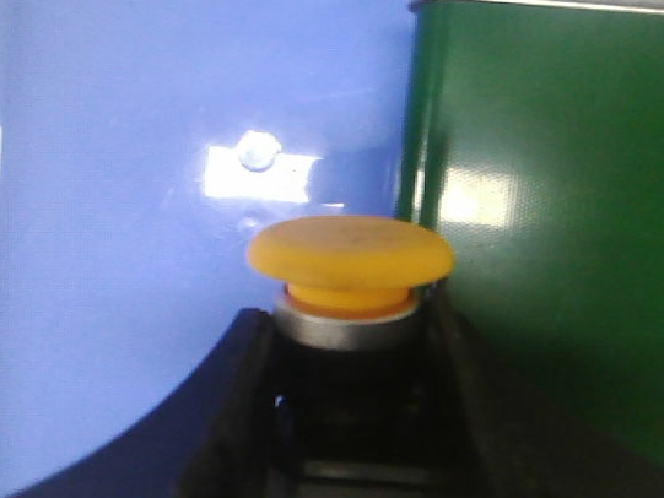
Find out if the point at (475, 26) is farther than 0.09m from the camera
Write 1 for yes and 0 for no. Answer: 1
